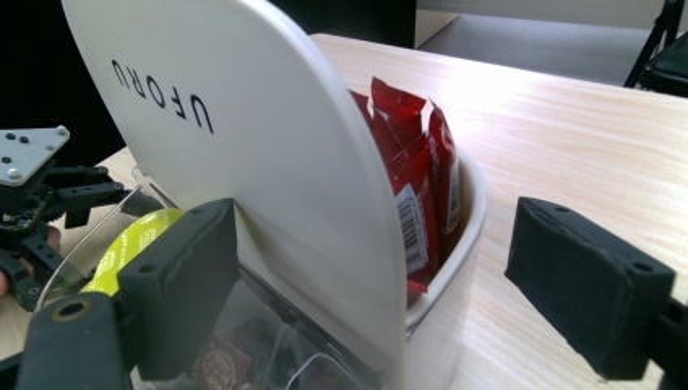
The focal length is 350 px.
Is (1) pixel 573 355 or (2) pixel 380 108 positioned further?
(1) pixel 573 355

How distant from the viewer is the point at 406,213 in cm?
10.1

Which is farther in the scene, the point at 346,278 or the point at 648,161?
the point at 648,161

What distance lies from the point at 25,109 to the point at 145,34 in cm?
80.9

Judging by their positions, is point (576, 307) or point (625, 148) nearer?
point (576, 307)

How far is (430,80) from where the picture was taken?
1.377 feet

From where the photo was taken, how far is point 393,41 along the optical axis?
1.316m

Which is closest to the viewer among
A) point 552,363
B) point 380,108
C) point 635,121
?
point 380,108

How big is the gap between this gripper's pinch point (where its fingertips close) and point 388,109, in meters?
0.038

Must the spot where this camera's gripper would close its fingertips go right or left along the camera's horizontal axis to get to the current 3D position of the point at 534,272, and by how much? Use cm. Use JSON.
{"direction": "right", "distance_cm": 3.9}

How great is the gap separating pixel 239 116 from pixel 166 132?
0.042 meters

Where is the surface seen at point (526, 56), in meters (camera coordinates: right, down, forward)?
(0.814, -0.615, 1.557)

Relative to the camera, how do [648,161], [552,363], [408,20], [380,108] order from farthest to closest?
[408,20] > [648,161] > [552,363] > [380,108]

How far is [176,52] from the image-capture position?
0.211ft

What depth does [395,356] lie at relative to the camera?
8.0 cm

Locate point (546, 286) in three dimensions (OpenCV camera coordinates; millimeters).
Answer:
(49, 22, 85)

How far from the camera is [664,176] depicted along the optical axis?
261mm

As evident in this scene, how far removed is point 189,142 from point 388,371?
0.074 meters

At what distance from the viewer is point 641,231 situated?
0.234 m

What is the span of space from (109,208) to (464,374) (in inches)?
14.66

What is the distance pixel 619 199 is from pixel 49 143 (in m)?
0.410

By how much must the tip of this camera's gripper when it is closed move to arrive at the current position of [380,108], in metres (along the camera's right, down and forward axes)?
(0.004, -0.037, 0.013)

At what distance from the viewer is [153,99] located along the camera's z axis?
86 millimetres

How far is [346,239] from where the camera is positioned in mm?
58

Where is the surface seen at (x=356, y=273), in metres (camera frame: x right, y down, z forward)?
(0.002, 0.015, 0.068)

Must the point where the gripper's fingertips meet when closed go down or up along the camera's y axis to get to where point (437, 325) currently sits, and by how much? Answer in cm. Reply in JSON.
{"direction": "down", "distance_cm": 3.4}
